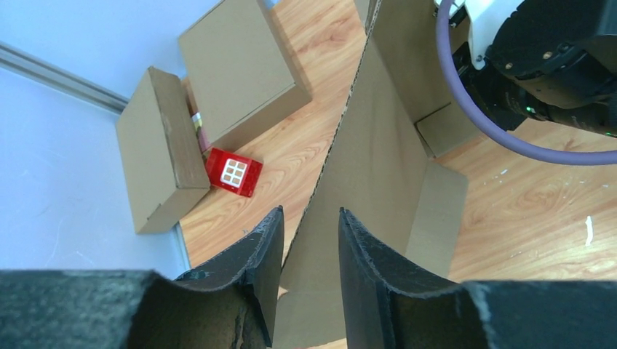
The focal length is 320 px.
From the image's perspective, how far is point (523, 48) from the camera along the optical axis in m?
0.184

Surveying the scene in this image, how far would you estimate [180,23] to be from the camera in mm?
604

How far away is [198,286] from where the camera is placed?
62mm

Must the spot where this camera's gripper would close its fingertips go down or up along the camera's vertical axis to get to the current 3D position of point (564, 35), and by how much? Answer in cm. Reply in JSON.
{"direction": "up", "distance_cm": 9.2}

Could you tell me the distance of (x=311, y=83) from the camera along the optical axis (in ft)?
1.794

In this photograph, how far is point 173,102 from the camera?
0.582 metres

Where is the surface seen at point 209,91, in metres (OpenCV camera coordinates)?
(-0.185, -0.152, 0.558)

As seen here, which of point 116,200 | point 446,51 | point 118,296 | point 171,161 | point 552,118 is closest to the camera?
point 118,296

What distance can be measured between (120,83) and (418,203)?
2.134 ft

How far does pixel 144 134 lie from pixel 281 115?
26.1 cm

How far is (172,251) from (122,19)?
444mm

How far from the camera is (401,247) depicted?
1.267 feet

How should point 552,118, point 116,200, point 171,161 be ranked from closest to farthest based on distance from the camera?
point 552,118, point 171,161, point 116,200

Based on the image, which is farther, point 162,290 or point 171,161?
point 171,161

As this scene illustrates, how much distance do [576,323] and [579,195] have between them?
43.3 centimetres

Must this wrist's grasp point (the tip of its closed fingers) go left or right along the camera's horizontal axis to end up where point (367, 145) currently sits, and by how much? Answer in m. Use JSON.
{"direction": "right", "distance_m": 0.043}

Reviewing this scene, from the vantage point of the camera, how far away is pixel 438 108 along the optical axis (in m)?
0.435

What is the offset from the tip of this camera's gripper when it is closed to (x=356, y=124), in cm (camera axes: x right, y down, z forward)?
(3.2, -5.5, 7.6)

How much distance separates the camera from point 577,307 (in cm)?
3.2

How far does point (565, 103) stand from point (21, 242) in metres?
0.623

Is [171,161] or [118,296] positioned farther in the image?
[171,161]

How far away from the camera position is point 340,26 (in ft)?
1.790

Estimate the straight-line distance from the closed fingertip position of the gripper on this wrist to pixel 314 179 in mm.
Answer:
357

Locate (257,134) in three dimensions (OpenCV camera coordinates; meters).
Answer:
(-0.102, -0.076, 0.562)

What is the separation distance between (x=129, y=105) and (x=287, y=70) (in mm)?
358

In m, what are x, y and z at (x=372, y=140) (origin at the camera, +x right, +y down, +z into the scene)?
(0.048, -0.030, 0.256)

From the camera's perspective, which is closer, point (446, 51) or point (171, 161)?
point (446, 51)
